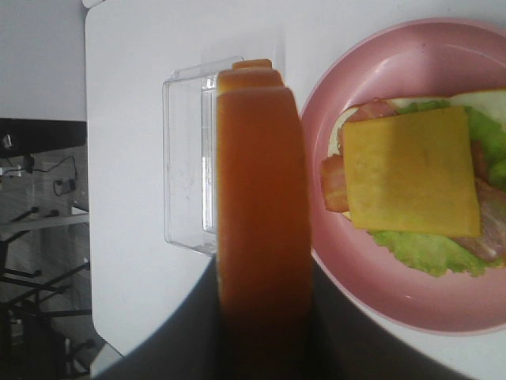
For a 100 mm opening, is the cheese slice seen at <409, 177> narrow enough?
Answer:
yes
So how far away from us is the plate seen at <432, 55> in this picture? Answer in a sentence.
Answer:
The camera is separated from the plate seen at <432, 55> by 27.9 cm.
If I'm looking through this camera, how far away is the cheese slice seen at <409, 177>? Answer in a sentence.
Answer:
The cheese slice seen at <409, 177> sits 26.5 cm from the camera.
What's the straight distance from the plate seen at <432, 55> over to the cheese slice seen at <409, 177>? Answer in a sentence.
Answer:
As the crow flies, the plate seen at <432, 55> to the cheese slice seen at <409, 177> is 8.9 cm.
